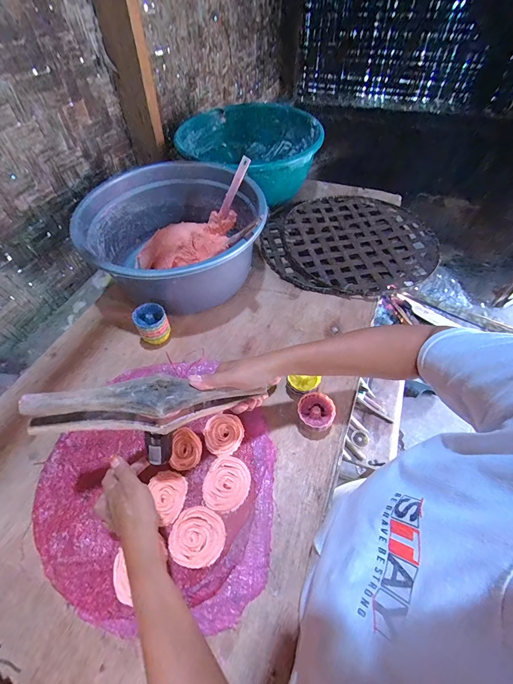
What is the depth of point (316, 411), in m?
0.506
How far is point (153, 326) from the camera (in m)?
0.596
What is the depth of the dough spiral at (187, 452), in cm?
50.8
